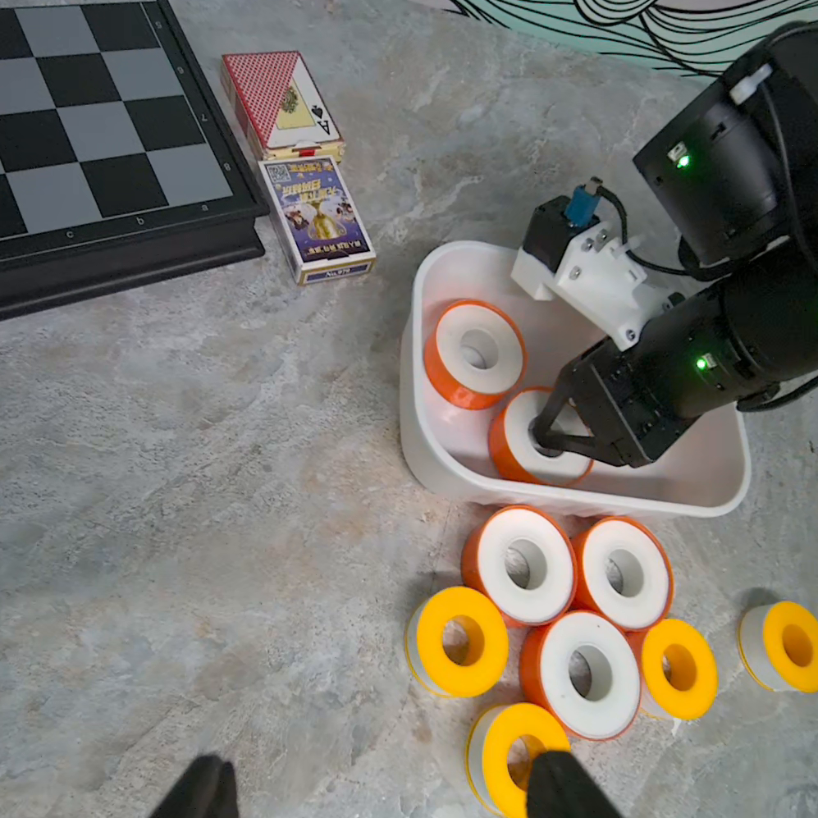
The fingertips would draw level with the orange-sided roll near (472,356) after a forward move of 32.4 cm.
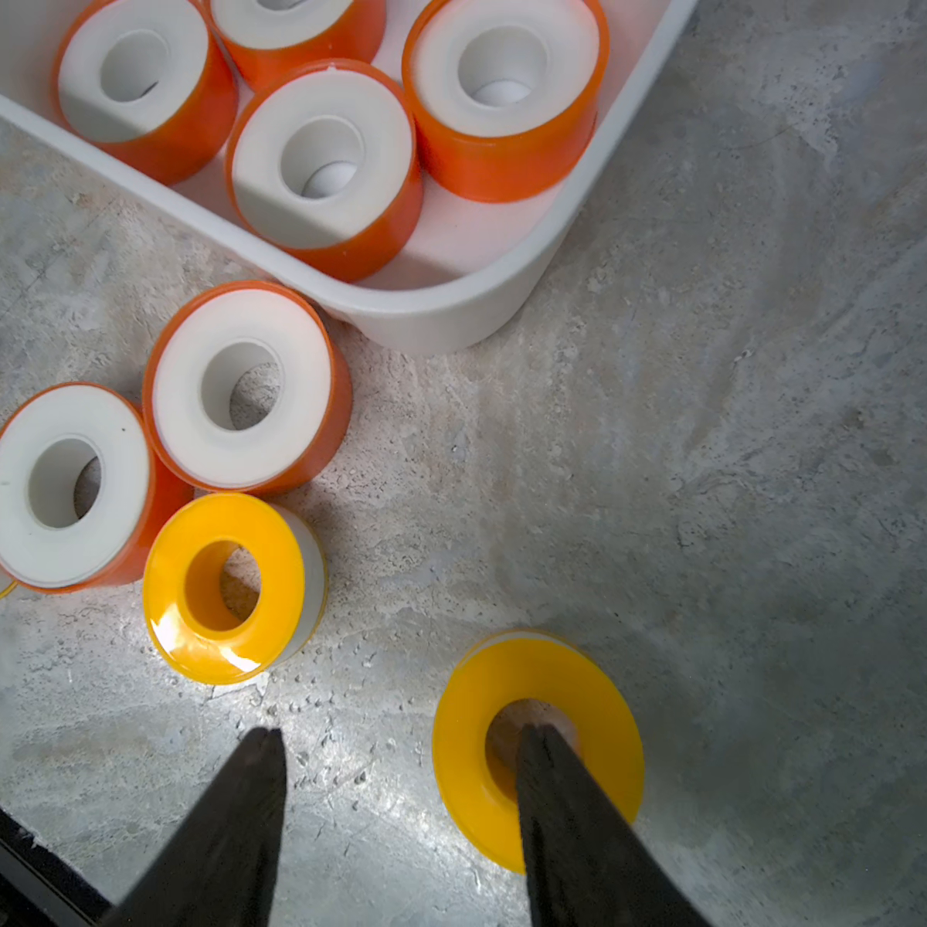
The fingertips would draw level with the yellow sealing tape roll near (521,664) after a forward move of 4.6 cm.
